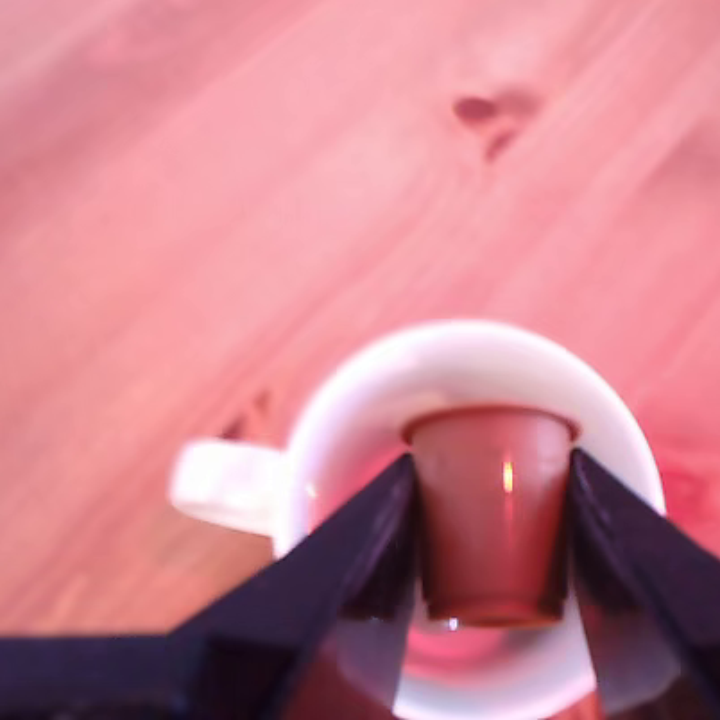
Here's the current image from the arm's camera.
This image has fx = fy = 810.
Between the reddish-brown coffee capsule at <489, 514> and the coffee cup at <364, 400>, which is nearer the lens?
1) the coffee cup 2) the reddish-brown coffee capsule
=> 2)
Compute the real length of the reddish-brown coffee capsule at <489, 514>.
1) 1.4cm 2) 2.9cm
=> 2)
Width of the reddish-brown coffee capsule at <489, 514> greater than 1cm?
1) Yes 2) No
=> 1)
